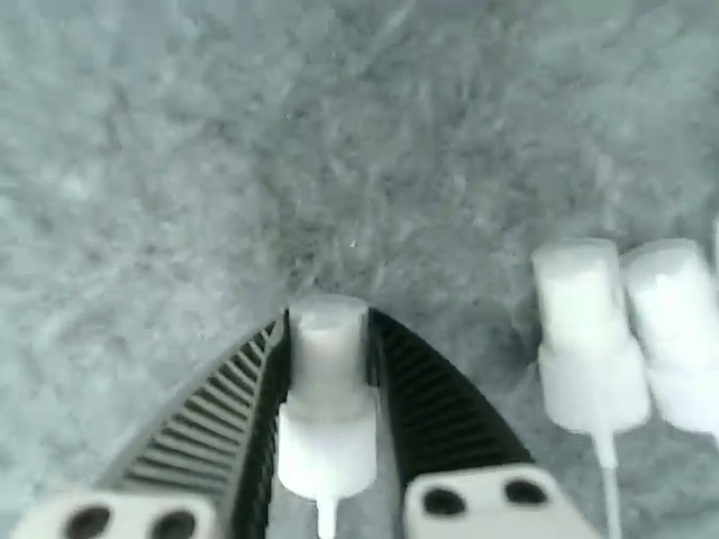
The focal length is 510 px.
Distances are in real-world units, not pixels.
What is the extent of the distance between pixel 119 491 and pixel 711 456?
0.142m

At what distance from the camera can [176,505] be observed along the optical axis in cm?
7.2

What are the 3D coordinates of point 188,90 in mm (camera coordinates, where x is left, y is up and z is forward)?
(38, 41, 115)

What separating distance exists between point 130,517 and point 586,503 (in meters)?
0.118

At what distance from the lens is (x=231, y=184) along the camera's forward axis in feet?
0.393

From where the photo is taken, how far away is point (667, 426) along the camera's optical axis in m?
0.131

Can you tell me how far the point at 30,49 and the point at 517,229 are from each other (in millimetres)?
119

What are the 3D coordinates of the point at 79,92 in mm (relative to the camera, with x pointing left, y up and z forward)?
(63, 41, 116)

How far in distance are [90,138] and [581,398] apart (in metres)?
0.128

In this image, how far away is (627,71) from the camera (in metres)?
0.111

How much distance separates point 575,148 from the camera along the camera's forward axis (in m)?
0.116

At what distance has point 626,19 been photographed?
0.356 ft

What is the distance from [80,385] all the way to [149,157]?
64 millimetres

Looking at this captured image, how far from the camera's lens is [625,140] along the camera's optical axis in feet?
0.378

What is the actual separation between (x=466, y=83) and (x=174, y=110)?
0.217 feet

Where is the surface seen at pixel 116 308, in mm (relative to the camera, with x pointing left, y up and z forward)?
(61, -9, 129)

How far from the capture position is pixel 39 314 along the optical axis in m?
0.130

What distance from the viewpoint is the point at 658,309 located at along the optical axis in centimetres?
11.3
